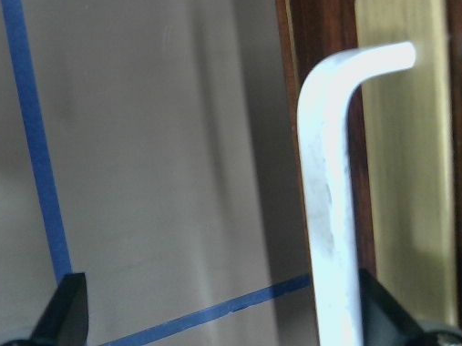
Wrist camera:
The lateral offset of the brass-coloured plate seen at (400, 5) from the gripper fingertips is 64mm to the right.
